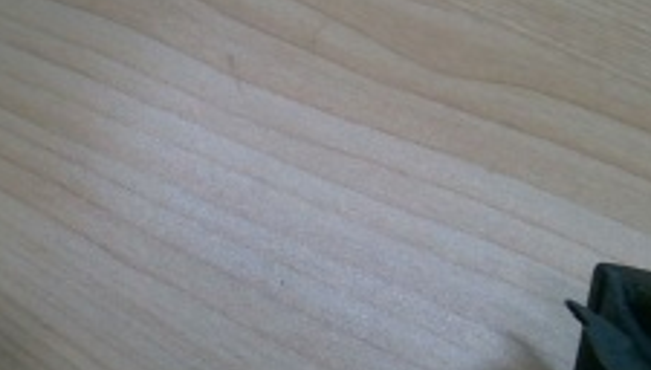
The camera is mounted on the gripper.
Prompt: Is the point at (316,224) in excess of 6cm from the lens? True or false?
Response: true

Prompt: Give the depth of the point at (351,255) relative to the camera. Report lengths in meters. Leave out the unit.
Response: 0.109

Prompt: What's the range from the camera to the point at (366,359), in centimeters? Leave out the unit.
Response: 10.0

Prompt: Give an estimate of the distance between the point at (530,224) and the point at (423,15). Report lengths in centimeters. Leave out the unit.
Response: 5.2

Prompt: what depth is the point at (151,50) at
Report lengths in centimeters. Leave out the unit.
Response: 12.8

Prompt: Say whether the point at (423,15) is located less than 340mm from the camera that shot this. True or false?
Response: true

